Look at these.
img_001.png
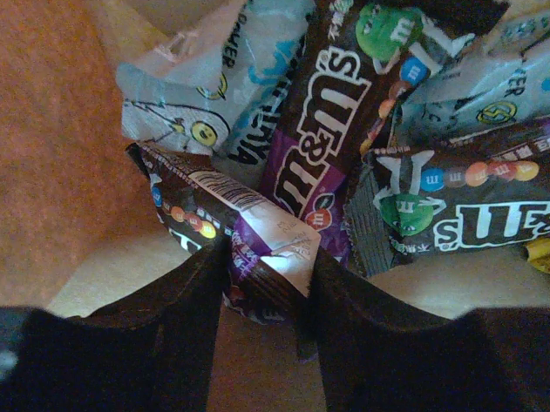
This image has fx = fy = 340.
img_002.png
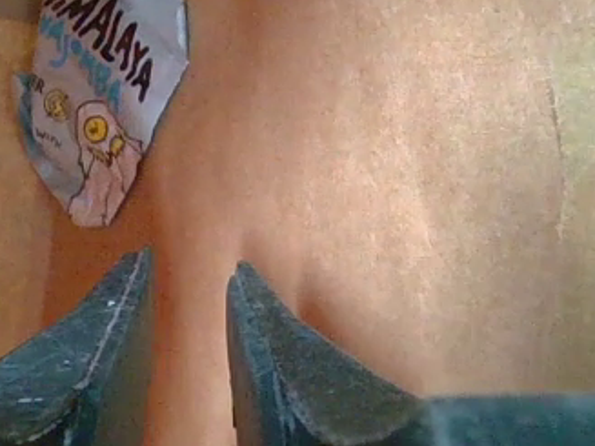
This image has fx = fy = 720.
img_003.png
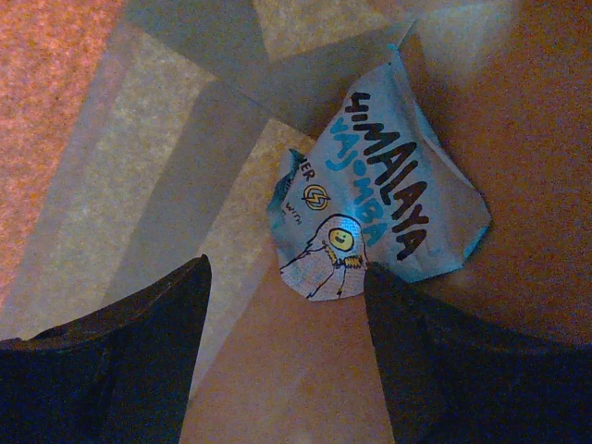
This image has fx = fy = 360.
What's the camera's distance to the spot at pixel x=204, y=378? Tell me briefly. Approximately 213 millimeters.
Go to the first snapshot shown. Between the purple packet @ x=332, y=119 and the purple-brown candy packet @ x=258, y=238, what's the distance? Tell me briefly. About 52 millimeters apart.
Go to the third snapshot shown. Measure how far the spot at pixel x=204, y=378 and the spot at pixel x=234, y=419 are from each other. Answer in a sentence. It comes to 32 millimeters.
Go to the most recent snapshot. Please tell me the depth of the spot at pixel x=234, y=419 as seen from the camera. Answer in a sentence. It's 193 millimeters away.
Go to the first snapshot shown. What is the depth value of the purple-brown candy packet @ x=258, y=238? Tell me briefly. Roughly 112 millimeters from the viewpoint.
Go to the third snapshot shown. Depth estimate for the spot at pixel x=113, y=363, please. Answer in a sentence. It's about 70 millimeters away.
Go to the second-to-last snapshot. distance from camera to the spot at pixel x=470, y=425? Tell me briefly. Roughly 35 millimeters.
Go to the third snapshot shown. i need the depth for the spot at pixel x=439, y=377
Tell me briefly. Somewhere near 74 millimeters.
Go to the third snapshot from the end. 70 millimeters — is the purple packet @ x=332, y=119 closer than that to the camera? no
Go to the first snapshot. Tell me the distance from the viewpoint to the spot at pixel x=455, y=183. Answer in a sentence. It's 119 millimeters away.
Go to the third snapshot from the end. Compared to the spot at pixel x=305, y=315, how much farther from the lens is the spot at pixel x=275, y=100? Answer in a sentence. The spot at pixel x=275, y=100 is farther by 34 millimeters.
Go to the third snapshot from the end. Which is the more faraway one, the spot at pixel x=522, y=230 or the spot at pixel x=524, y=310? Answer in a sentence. The more distant is the spot at pixel x=522, y=230.
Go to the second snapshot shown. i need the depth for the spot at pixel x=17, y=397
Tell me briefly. Maybe 75 millimeters.
